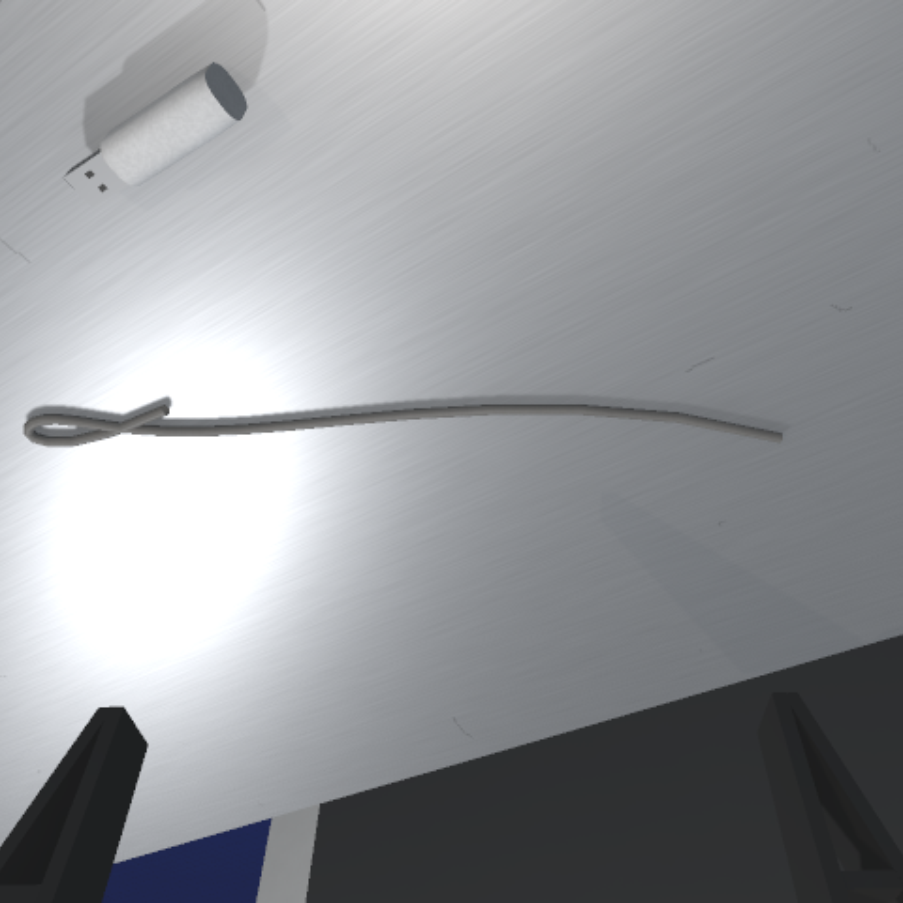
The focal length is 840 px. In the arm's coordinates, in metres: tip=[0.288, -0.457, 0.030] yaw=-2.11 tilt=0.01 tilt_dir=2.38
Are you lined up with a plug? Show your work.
Plug: pixel (160, 134)
Going straight down, the gripper lands at: (464, 289)
Offset right in the picture ≈ -0.057 m
Offset up in the picture ≈ 0.047 m
Picture right, in the arm's axes = (cos(yaw), sin(yaw)) = (cos(-2.11), sin(-2.11)) = (-0.513, -0.858)
Picture up, in the arm's axes = (-sin(yaw), cos(yaw)) = (0.858, -0.513)
Move = offset right × picture right + offset up × picture up = -0.057 × (-0.513, -0.858) + 0.047 × (0.858, -0.513) = (0.070, 0.025) m
New position = tip + move = (0.288, -0.457) + (0.070, 0.025) = (0.358, -0.432) m
Length of the move = √(0.070² + 0.025²) = 0.074 m
Lined up (within 0.02 m)? 0.074 ≥ 0.02, so no
